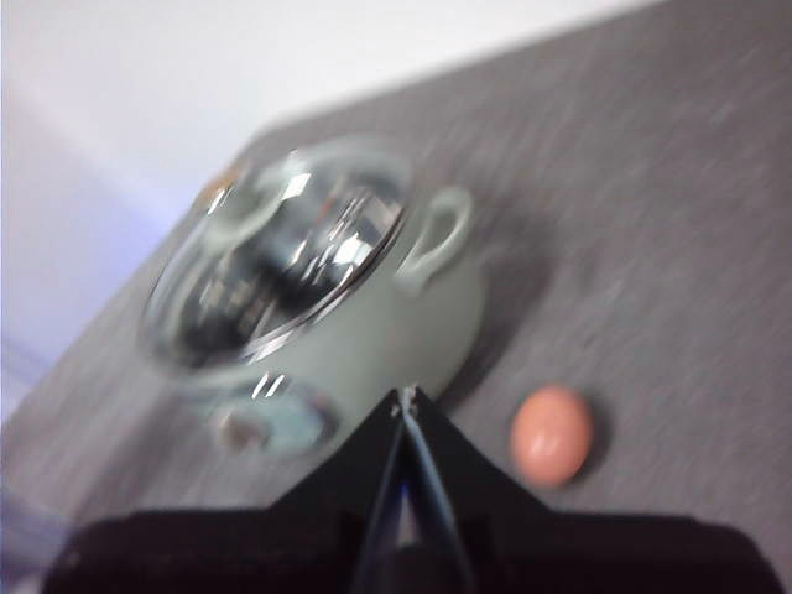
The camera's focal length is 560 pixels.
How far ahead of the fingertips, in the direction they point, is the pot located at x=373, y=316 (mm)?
193 mm
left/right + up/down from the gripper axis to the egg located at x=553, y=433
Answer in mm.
Right: 84 mm, then down: 114 mm
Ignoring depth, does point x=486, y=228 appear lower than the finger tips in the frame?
No
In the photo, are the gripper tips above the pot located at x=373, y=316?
No
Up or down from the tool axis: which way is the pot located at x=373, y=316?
Down
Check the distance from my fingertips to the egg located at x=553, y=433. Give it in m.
0.21 m
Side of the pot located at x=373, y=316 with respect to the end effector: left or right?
Left
